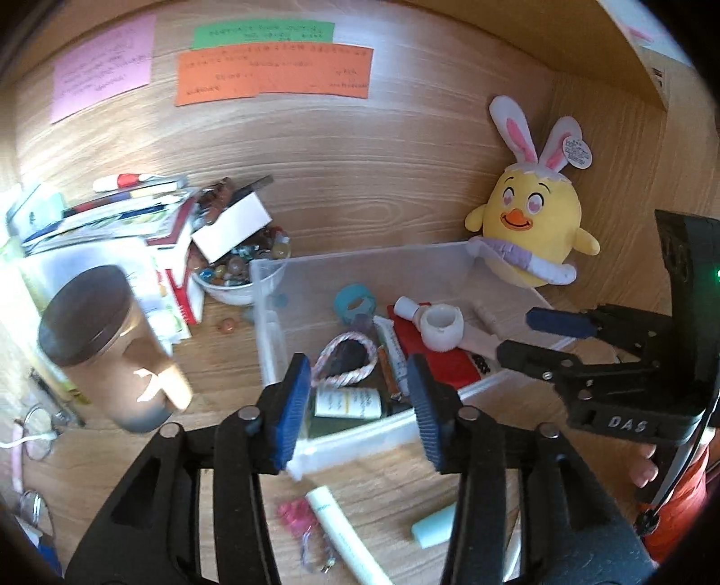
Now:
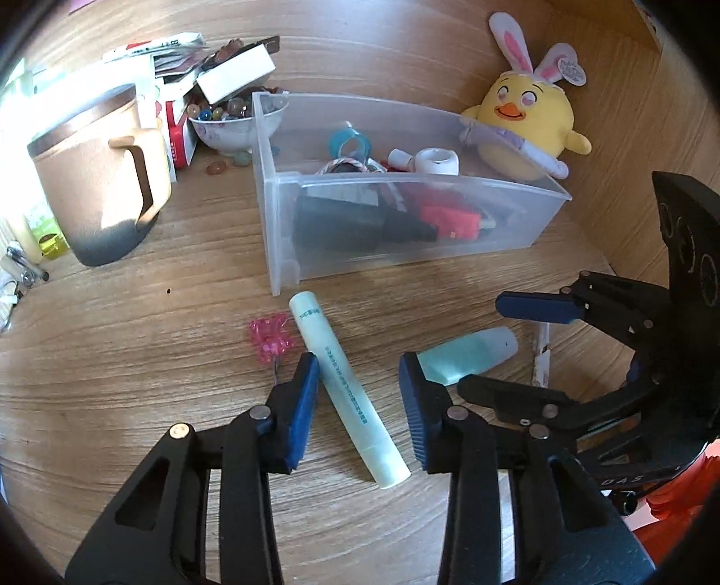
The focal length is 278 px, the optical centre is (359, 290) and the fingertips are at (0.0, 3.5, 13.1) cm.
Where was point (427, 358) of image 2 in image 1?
[425, 523]
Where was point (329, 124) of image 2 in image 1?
[333, 281]
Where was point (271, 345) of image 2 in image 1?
[297, 521]
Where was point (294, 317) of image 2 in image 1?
[311, 508]
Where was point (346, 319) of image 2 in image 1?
[356, 499]
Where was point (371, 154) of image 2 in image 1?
[377, 309]
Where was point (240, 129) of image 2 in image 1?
[244, 292]
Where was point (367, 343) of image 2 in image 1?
[373, 517]
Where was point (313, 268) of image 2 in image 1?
[327, 456]
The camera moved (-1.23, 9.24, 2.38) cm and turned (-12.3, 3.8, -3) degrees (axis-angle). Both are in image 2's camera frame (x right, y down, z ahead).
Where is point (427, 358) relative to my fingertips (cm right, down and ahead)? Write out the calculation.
In image 1: (425, 523)
Lens distortion: too large to triangulate
Depth by eye: about 14.0 cm
Right of the camera: about 3.6 cm
Down from the camera: about 3.6 cm
From the fingertips = (right, down, depth) - fingertips = (3.6, 3.6, 14.0) - (0.0, 3.5, 13.1) = (3.6, 0.1, 0.9) cm
Would closing now pinch that exact spot? maybe
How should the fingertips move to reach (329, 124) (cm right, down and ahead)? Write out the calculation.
In image 1: (333, 281)
Lens distortion: too large to triangulate
Depth by eye: about 22.7 cm
Right of the camera: about -2.8 cm
Down from the camera: about -15.6 cm
From the fingertips = (right, down, depth) - fingertips = (-2.8, -15.6, 22.7) - (0.0, 3.5, 13.1) = (-2.8, -19.1, 9.6) cm
Would closing now pinch that exact spot? no
